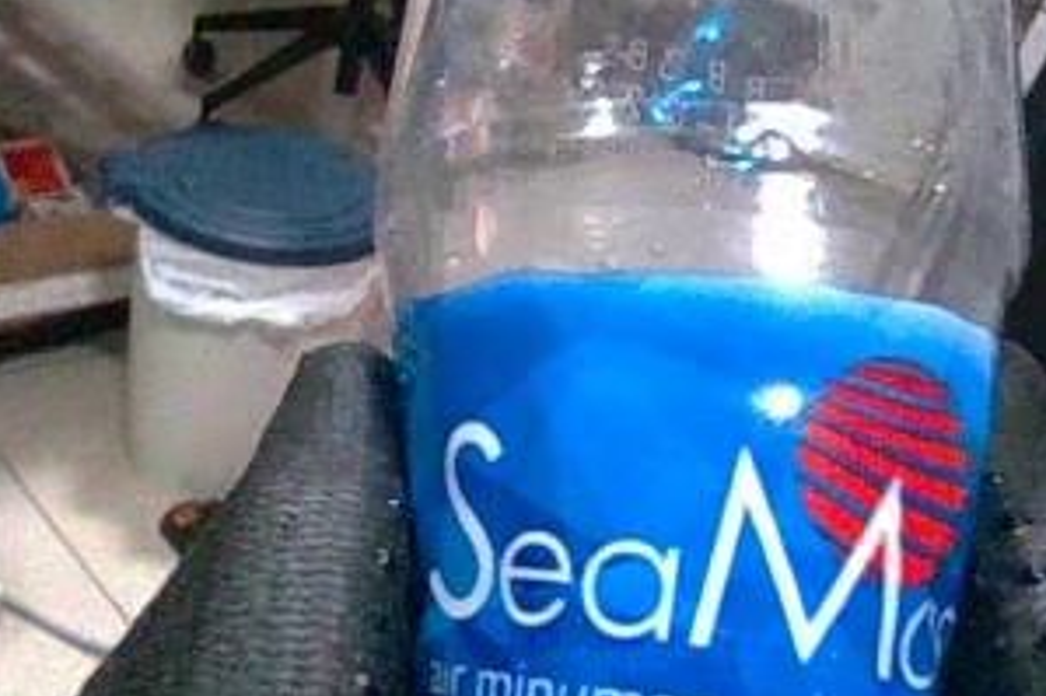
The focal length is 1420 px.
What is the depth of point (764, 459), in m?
0.067
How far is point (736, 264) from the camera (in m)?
0.071
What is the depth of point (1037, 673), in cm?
6.7
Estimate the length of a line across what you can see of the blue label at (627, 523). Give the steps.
True size ~ 2.9 cm
Opposite edges: (413, 496), (965, 568)
Apparent size = sqrt((965 - 413)**2 + (568 - 496)**2) = 557 px
